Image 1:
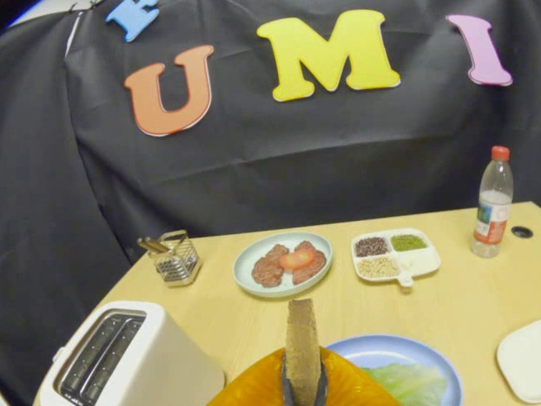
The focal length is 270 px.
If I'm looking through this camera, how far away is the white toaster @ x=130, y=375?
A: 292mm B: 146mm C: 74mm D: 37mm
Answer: B
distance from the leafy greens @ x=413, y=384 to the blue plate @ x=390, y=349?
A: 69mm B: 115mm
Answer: A
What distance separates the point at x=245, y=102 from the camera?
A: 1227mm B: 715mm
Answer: B
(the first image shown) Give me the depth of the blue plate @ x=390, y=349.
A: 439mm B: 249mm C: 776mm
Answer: B
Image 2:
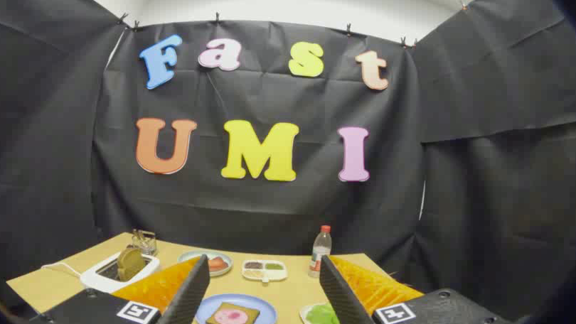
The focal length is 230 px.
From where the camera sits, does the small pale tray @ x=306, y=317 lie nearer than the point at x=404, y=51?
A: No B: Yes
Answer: B
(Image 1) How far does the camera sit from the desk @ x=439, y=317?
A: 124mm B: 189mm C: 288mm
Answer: C
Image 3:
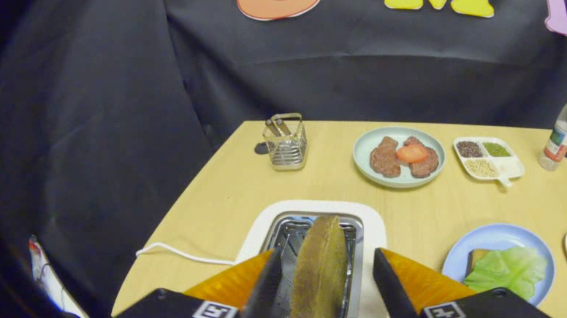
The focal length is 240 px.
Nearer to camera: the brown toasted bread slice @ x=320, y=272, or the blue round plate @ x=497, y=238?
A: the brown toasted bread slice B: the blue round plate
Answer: A
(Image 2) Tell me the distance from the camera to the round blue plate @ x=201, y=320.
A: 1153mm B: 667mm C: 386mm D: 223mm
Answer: C
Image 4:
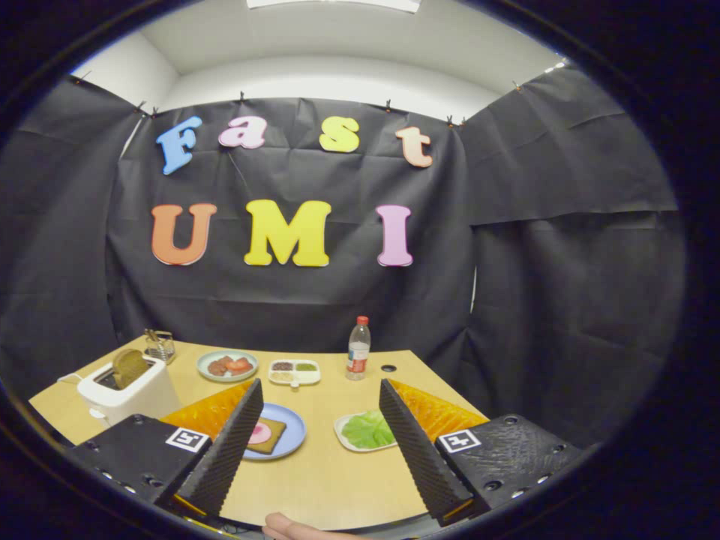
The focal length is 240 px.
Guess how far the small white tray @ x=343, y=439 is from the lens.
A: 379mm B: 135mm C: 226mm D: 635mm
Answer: A
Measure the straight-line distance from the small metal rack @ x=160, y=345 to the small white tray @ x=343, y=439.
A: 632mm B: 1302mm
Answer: A
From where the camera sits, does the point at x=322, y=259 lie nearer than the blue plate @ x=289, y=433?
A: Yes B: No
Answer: B
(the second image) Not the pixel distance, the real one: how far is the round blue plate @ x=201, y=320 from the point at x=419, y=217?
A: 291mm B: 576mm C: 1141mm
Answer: C
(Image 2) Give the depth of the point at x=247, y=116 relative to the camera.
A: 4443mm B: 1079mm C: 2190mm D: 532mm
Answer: B
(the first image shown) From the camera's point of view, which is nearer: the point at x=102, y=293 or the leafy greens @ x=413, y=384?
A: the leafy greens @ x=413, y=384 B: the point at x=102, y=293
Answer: A
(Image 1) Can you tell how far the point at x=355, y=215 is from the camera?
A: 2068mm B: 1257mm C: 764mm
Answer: C
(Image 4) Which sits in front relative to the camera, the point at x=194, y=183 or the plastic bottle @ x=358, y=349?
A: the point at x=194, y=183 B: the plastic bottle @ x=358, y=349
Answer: B
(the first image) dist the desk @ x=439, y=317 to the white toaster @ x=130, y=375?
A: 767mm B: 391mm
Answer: B
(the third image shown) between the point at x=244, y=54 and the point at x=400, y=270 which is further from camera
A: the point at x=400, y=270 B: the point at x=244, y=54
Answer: B
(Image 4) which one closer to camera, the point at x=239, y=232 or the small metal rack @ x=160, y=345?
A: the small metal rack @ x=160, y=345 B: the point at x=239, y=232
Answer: A
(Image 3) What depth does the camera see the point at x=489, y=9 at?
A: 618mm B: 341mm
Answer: B
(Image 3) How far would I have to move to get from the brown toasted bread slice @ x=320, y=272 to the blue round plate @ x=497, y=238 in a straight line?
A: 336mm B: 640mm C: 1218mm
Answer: A
